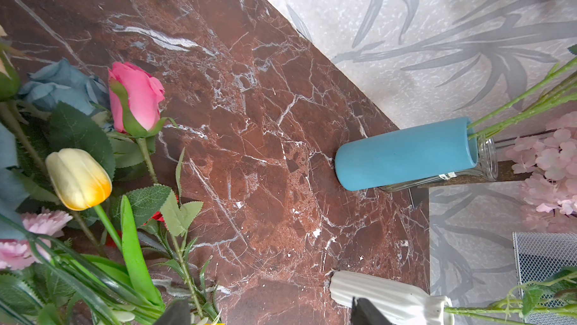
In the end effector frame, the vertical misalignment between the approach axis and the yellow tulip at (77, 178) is 2.4 centimeters up.
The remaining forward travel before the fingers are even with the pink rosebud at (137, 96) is 13.7 centimeters.
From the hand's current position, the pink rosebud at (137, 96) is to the left.
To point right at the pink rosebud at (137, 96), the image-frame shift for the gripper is up.
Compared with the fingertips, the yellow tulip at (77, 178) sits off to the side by 14.3 centimeters to the left.
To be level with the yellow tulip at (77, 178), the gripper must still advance 8.0 centimeters.
